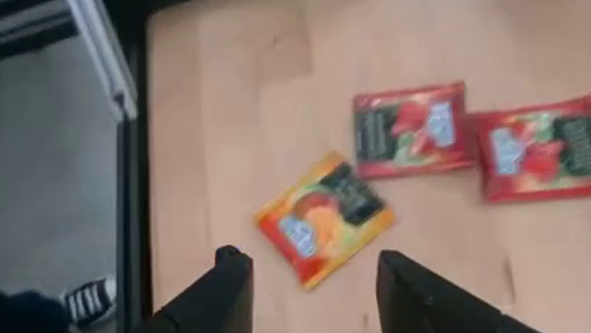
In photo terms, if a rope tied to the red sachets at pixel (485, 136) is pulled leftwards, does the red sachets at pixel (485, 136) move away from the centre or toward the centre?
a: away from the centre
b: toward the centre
b
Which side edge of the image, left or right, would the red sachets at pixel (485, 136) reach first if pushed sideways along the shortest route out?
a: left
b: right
b
